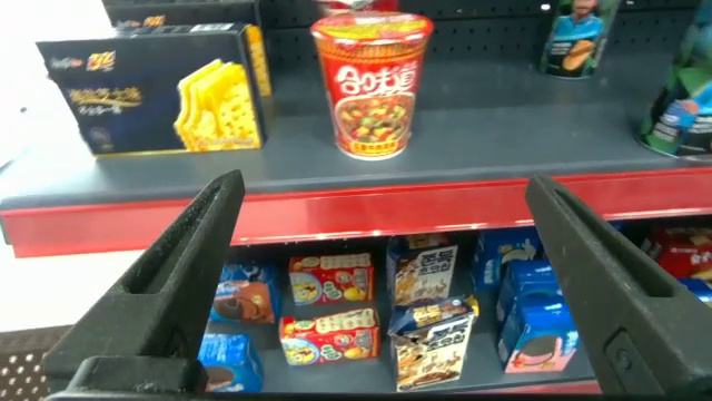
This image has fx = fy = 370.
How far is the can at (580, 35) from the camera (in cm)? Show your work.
Actual size ≈ 6.3 cm
Edge pixels: (553, 27), (604, 43)
Size in the image = √((604 - 553)² + (43 - 27)²) = 53 px
Distance from the camera = focal length × actual size / size in the image = 370 × 6.3 / 53 = 44.0 cm
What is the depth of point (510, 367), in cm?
57.0
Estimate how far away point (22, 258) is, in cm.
29.3
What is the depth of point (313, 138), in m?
0.356
